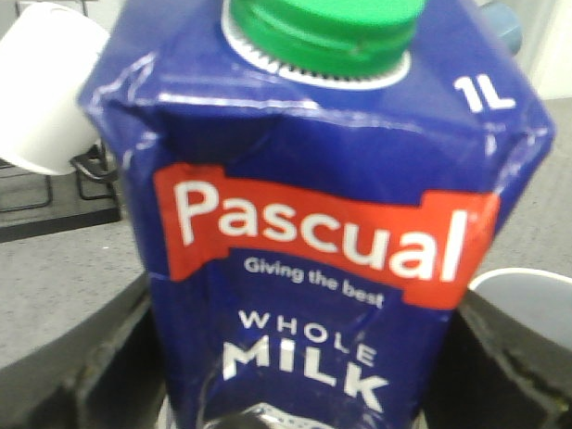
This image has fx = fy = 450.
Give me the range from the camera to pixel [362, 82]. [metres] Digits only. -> 0.059
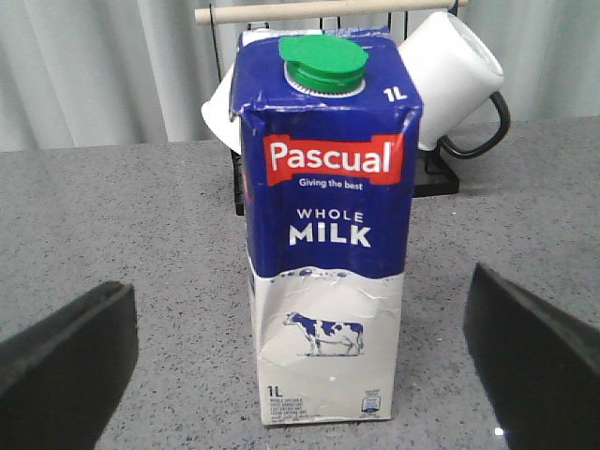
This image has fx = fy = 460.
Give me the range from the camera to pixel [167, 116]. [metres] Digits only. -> 0.595
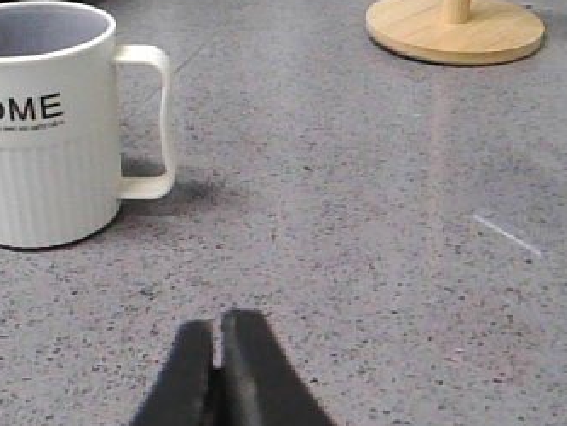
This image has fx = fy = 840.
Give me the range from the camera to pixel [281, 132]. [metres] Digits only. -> 0.499
